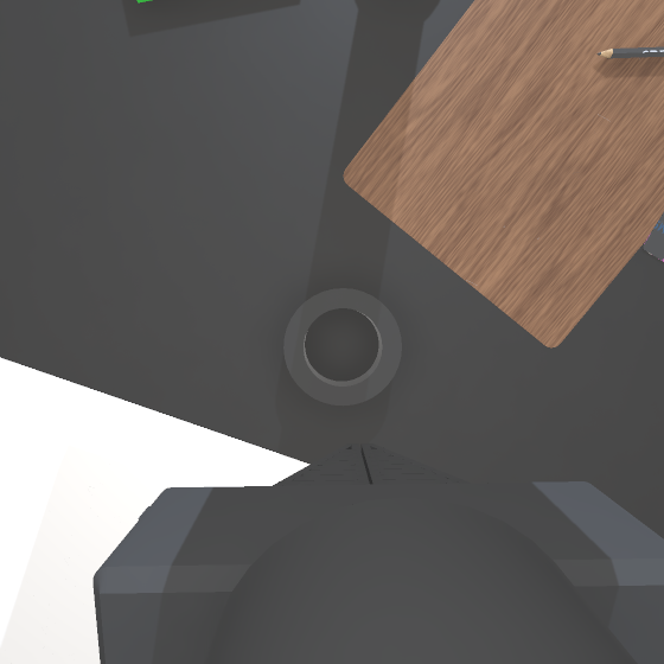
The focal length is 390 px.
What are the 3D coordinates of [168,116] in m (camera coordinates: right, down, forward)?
(-0.158, -0.209, 0.379)

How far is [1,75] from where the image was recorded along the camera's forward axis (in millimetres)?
373

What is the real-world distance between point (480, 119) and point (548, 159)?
0.258 ft

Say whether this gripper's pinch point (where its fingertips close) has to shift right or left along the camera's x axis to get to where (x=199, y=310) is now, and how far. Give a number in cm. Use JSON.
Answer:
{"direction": "left", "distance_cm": 14.4}

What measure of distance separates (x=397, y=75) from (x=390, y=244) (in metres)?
0.162

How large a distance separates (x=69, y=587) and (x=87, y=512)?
0.250 metres

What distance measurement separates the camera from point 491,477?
1.361 ft

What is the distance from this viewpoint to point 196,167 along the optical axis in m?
0.383

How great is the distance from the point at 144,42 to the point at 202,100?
75mm

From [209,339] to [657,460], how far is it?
48.9cm

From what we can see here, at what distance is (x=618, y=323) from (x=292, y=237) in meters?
0.346

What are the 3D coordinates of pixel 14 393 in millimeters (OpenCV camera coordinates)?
(-941, 181, 1160)

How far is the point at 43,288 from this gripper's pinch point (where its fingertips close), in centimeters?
39.6

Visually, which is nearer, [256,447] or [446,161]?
[446,161]

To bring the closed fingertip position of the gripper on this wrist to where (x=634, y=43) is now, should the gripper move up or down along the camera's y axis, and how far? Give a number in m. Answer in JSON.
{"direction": "up", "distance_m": 0.325}

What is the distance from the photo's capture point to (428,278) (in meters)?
0.396

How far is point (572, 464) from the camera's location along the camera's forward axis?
415mm

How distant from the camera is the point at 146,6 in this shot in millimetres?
370

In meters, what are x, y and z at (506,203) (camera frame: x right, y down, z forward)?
(0.175, -0.129, 0.391)

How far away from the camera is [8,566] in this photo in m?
1.204

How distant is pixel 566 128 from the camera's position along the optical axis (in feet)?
1.267

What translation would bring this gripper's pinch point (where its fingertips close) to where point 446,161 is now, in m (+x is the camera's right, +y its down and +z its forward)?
(0.103, -0.212, 0.242)

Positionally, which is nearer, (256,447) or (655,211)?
(655,211)

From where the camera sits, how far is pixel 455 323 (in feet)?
1.314
